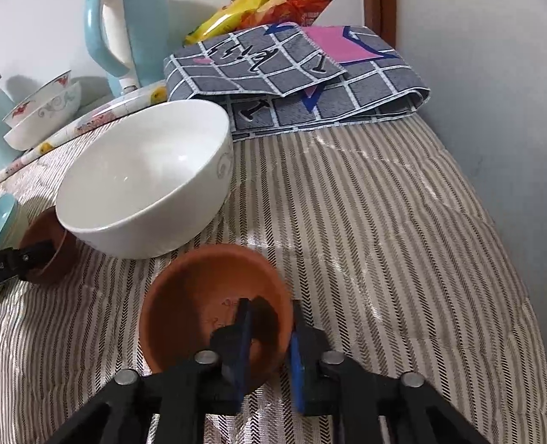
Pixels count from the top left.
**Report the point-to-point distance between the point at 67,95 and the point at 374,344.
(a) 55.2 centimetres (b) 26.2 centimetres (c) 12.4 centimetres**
a

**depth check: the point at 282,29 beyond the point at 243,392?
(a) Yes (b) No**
a

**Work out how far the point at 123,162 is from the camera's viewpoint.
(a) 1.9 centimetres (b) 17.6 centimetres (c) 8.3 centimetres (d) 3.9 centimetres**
b

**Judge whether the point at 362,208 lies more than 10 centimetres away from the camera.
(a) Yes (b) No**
a

